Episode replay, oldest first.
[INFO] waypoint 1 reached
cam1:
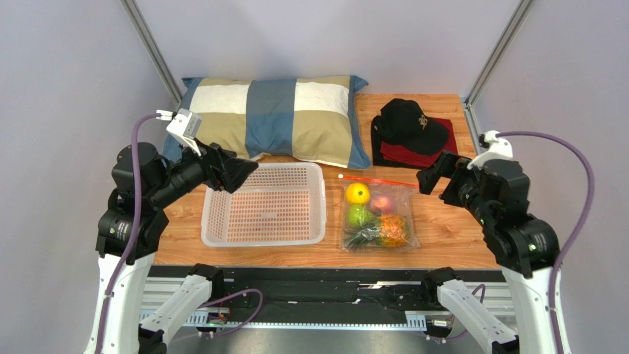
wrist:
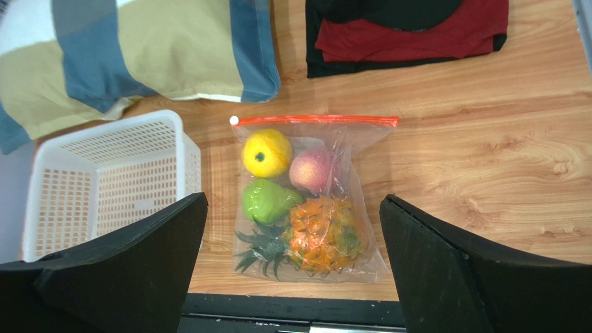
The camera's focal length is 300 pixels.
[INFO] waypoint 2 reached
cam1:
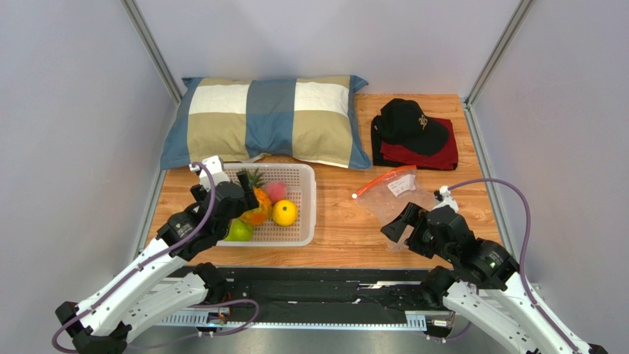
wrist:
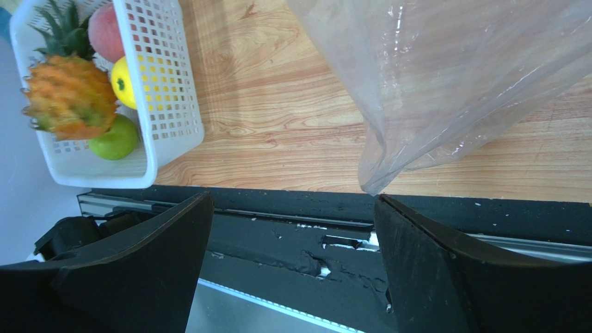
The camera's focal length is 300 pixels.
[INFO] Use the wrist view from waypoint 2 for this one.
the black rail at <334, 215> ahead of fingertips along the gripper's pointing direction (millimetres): 83
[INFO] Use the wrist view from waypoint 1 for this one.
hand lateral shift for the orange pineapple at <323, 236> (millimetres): right by 38
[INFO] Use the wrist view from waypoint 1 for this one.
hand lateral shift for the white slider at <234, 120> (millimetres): left by 97
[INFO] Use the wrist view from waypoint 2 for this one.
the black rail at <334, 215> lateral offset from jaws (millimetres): right by 46
